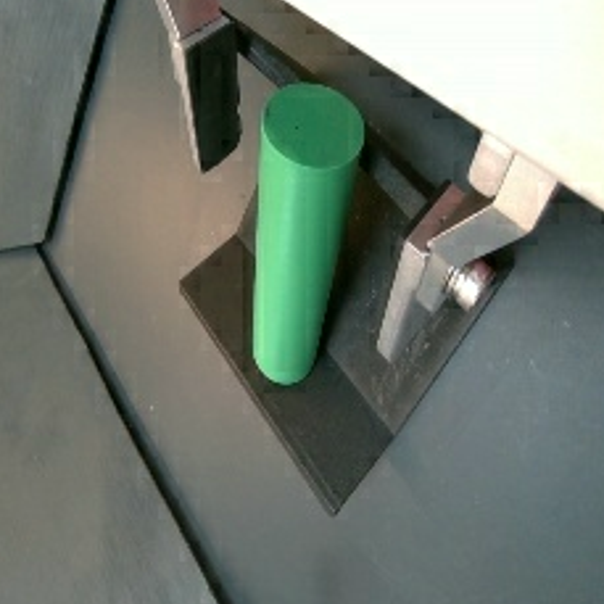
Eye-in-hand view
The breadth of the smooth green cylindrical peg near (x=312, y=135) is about 3.0 cm.
